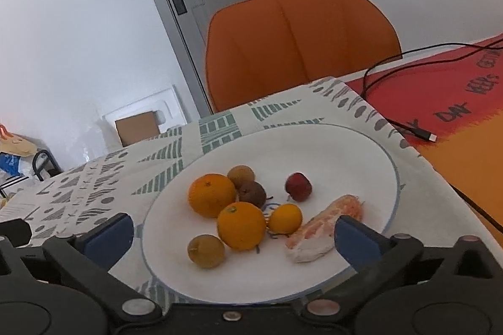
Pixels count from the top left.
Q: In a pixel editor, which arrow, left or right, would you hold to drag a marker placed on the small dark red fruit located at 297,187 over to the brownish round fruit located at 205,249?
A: left
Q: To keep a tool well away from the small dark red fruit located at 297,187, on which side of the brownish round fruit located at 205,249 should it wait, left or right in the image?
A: left
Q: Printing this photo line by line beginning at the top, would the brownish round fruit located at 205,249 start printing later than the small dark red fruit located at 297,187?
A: yes
